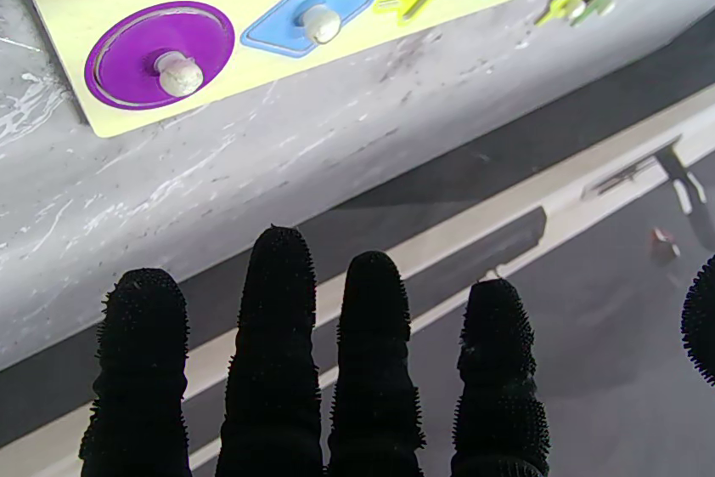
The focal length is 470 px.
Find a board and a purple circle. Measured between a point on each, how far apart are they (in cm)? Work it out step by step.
Board: pixel (250, 13), depth ≈ 15.2 cm
Purple circle: pixel (186, 28), depth ≈ 14.2 cm
Difference in the image plane ≈ 2.0 cm
Depth difference = 15.2 - 14.2 = 1.0 cm
Straight-line distance = √(difference in the image plane² + depth difference²) = √(2.0² + 1.0²) = 2.2 cm
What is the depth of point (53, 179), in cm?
18.8
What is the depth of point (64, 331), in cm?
40.2
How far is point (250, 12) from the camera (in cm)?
15.2
